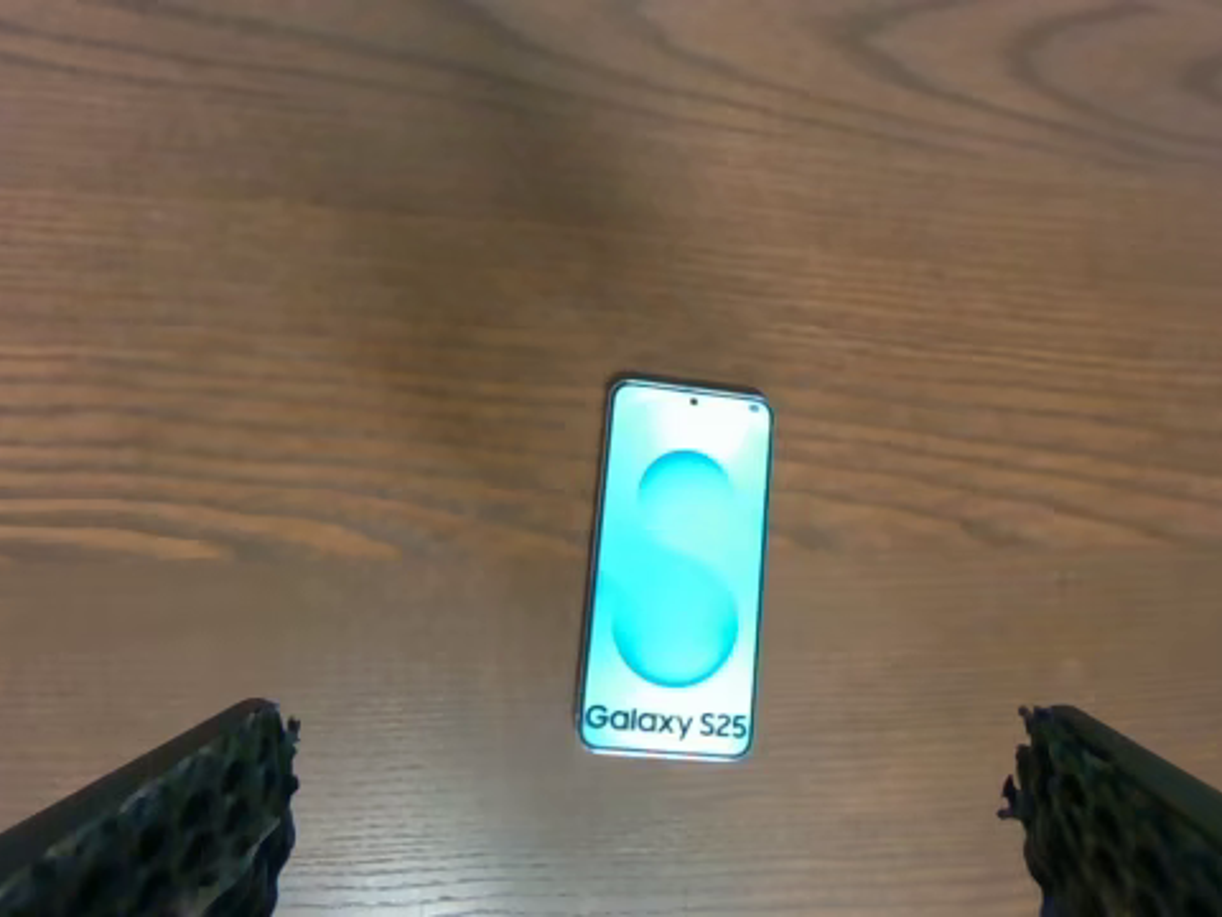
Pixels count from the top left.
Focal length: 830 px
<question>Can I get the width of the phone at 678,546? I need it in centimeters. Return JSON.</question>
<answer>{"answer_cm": 6.9}</answer>
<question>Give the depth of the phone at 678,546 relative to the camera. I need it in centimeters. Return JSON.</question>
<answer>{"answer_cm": 33.1}</answer>
